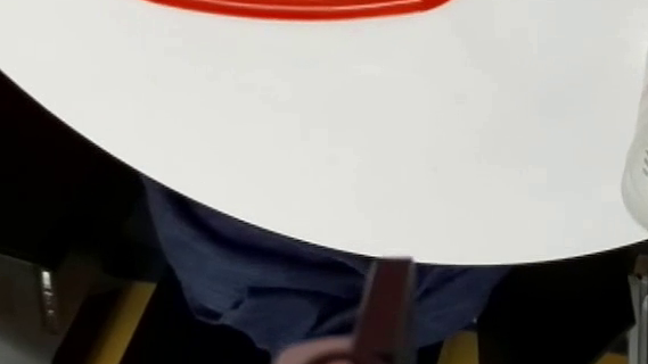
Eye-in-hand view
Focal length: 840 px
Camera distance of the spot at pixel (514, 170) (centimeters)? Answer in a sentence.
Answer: The spot at pixel (514, 170) sits 56.7 centimeters from the camera.
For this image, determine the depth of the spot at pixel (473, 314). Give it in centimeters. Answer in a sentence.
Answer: Along the camera's viewing axis, the spot at pixel (473, 314) is 99.9 centimeters out.
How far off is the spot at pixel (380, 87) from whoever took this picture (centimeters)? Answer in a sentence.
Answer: Looking through the camera, the spot at pixel (380, 87) is about 54.2 centimeters away.
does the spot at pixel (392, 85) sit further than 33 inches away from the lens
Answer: No
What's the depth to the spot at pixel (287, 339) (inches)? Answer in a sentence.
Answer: The spot at pixel (287, 339) appears at a camera distance of 35.3 inches.
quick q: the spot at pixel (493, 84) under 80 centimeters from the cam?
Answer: Yes
